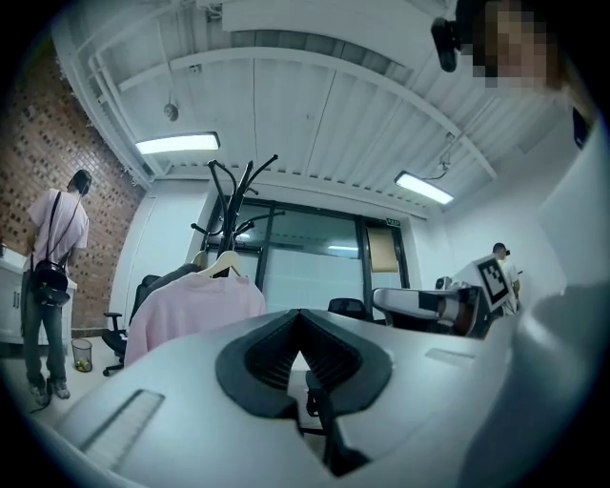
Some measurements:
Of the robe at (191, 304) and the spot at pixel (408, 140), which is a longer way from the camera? The spot at pixel (408, 140), by depth.
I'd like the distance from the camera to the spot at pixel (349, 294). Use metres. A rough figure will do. The spot at pixel (349, 294) sits about 2.1 m away.
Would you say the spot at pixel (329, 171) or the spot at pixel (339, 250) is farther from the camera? The spot at pixel (339, 250) is deeper.
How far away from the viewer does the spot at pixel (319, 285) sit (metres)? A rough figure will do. I'd estimate 2.1 m.
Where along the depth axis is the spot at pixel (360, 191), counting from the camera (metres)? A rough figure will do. The depth is 2.3 m.
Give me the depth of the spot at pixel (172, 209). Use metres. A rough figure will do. 1.8 m.
